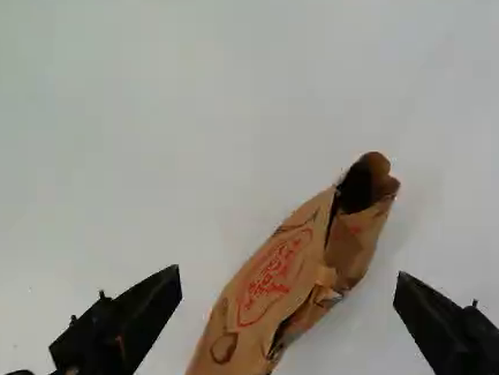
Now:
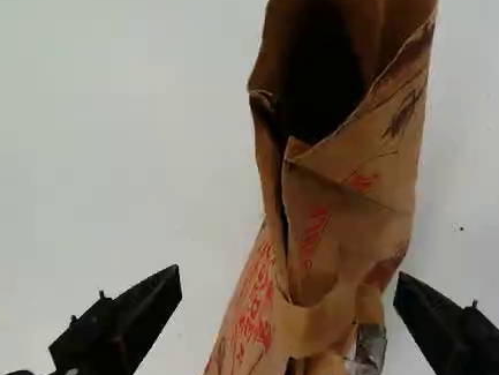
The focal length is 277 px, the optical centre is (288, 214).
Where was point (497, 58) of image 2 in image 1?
[451, 179]
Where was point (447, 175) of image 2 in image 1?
[400, 241]
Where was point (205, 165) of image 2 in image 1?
[241, 177]
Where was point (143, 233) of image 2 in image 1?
[174, 208]
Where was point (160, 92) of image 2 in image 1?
[226, 114]
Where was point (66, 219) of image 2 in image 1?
[111, 176]
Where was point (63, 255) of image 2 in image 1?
[97, 203]
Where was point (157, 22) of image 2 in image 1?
[240, 65]
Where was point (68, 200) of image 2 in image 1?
[119, 162]
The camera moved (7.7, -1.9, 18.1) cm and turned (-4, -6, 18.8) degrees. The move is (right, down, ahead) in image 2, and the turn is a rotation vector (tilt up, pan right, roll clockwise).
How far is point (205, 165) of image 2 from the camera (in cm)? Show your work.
Match in image 1: (241, 177)
Lens distortion: small
Corrected for the turn = (241, 177) rotated by (4, 6, -18.8) degrees = (257, 171)
Disparity in x = 257 - 205 = 52 px
Pixels from centre = 257 - 288 = -31 px
Depth = (focal length * move right - pixels from centre * move ahead) / disparity = (277 * 7.7 - (-31) * 18.1) / 52 = (2132.9 - (-561.1)) / 52 = 2694 / 52 = 51.8 cm
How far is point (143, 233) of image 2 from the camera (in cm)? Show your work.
Match in image 1: (174, 208)
Lens distortion: small
Corrected for the turn = (174, 208) rotated by (4, 6, -18.8) degrees = (207, 221)
Disparity in x = 207 - 143 = 64 px
Pixels from centre = 207 - 288 = -81 px
Depth = (focal length * move right - pixels from centre * move ahead) / disparity = (277 * 7.7 - (-81) * 18.1) / 64 = (2132.9 - (-1466.1)) / 64 = 3599 / 64 = 56.2 cm
